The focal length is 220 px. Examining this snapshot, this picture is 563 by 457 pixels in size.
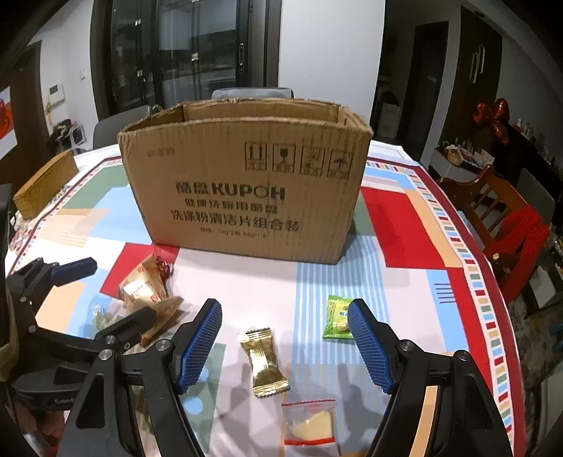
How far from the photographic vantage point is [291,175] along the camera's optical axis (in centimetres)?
16.5

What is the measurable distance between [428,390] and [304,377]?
0.416 feet

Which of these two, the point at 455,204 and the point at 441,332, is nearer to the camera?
the point at 441,332

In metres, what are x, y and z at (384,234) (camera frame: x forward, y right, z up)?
(0.284, 0.140, 0.011)

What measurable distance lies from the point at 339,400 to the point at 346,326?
0.069 m

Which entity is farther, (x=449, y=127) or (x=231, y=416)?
(x=449, y=127)

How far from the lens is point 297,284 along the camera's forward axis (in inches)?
8.84

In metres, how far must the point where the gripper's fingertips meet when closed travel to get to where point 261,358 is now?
0.072

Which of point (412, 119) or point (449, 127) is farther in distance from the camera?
point (412, 119)

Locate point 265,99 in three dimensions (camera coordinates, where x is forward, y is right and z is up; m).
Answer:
(0.242, -0.025, 0.189)

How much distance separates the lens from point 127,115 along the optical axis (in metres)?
0.625

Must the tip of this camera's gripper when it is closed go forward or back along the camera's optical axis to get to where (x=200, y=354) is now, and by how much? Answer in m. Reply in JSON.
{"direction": "back", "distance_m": 0.045}

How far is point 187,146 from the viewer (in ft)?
0.497

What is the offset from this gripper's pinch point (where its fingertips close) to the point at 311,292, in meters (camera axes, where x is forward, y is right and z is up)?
(0.089, 0.026, -0.015)

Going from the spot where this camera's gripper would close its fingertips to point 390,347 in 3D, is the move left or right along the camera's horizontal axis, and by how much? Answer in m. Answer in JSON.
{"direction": "right", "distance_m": 0.044}

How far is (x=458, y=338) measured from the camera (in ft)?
0.561

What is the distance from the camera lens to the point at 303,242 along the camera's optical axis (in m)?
0.216

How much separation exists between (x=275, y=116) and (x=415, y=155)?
292.0 centimetres

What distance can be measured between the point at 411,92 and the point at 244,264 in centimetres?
352.6

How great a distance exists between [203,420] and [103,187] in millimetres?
520

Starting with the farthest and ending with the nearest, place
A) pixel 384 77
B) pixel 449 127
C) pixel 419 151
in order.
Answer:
1. pixel 384 77
2. pixel 419 151
3. pixel 449 127

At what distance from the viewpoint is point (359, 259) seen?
24.7 cm

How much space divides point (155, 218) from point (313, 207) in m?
0.173

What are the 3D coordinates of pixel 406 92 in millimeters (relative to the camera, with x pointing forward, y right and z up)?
(2292, 1831, 2244)

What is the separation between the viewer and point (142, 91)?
3.736 ft

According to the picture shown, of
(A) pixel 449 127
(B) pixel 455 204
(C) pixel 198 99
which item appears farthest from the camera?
(A) pixel 449 127

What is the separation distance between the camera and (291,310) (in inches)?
8.01
